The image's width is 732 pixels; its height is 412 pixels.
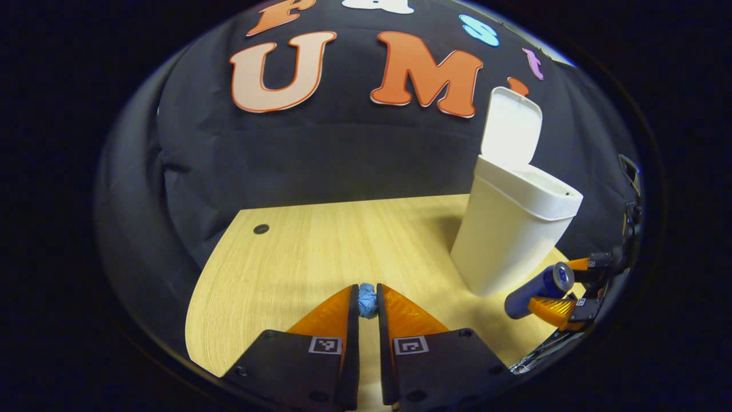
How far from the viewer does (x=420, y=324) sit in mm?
65

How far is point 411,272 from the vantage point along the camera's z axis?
41.2 centimetres

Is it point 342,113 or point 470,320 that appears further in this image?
point 342,113

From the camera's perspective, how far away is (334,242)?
19.66 inches

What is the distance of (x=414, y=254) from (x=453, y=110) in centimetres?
53.6

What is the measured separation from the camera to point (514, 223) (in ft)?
0.75

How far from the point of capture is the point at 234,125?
36.9 cm

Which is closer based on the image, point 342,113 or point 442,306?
point 442,306

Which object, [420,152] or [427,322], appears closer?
[427,322]

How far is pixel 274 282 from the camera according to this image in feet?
1.15

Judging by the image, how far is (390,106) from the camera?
448mm

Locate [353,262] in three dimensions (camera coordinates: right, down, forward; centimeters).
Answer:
(-2.8, 14.8, 43.5)

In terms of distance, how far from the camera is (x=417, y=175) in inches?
24.89

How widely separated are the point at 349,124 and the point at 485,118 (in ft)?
1.69

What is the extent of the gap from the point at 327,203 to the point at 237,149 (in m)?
0.38

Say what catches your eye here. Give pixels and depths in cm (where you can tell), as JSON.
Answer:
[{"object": "light wooden desk", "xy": [309, 252], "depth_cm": 45.4}, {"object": "small blue crumpled paper", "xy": [368, 301]}, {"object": "white garbage bin", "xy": [514, 234], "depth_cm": 22.7}, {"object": "can", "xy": [537, 289]}]

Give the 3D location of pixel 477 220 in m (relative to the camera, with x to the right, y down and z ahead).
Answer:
(0.244, 0.027, 0.343)

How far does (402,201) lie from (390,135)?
30.1 centimetres
